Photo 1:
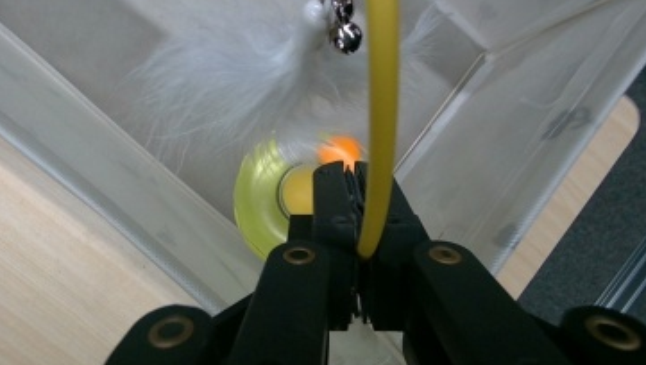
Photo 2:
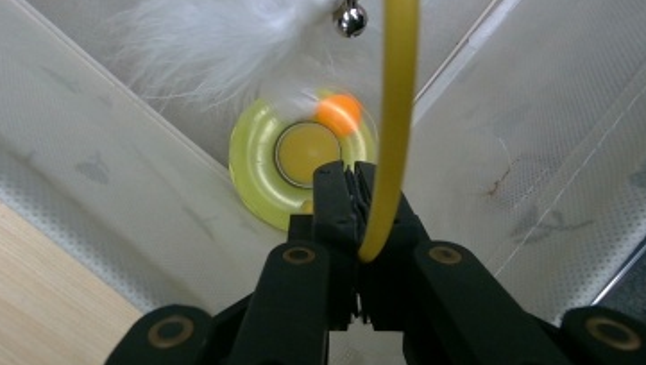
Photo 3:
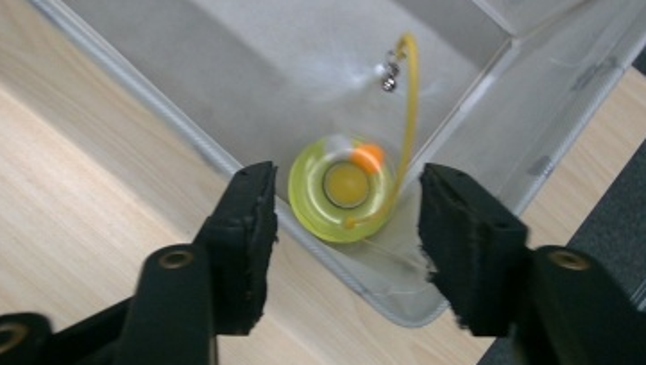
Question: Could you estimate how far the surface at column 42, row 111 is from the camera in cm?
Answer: ~34.9 cm

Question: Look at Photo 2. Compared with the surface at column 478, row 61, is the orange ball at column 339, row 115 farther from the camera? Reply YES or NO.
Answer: NO

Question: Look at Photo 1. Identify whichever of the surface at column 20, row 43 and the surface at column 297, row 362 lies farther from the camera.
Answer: the surface at column 20, row 43

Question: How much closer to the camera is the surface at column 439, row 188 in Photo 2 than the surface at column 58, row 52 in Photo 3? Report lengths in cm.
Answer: 17.4 cm

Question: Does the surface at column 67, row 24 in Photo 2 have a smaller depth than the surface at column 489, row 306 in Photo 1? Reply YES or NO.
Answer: NO

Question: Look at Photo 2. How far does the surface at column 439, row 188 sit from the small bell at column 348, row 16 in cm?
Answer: ~13.5 cm

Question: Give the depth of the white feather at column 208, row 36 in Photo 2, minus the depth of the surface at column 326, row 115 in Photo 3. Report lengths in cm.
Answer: -10.8 cm

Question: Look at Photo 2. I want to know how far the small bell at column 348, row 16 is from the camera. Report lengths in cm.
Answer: ~24.7 cm

